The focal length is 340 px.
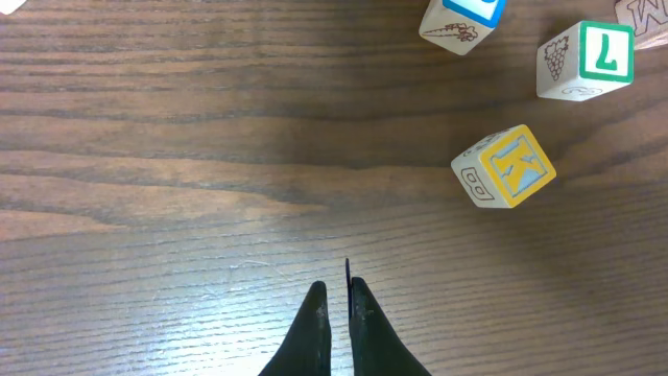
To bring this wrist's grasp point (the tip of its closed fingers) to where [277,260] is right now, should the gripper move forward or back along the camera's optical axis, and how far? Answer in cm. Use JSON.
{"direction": "forward", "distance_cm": 8.0}

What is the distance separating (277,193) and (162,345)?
94 mm

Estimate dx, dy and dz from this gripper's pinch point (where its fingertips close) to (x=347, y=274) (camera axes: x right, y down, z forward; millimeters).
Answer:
(9, 11, 83)

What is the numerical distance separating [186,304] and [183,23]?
0.474 ft

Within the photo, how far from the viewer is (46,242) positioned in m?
0.164

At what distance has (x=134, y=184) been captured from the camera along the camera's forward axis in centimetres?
16.9

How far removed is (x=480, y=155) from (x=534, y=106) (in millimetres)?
69

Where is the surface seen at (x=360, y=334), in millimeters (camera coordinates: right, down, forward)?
(6, 29, 66)

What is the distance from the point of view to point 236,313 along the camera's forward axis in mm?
171

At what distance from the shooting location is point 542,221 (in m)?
0.192

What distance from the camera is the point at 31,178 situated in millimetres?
164

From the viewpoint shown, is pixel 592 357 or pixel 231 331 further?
pixel 592 357

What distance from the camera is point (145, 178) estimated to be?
17.0 centimetres

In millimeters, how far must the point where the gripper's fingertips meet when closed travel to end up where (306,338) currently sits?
31

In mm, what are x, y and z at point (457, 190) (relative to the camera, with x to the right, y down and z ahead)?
(70, 2, 187)

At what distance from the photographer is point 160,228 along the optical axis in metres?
0.170

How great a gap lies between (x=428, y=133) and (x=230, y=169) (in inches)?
4.27

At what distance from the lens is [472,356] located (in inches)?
7.22

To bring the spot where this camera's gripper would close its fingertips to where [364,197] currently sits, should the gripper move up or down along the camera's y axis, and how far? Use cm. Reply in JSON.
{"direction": "up", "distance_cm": 2.9}

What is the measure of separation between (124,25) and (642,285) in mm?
322

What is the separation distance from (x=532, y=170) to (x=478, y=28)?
7.4 cm

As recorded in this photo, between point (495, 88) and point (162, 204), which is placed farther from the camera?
point (495, 88)

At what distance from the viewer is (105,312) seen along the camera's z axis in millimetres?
165

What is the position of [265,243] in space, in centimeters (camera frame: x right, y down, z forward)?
(-3.4, 3.0, 17.5)
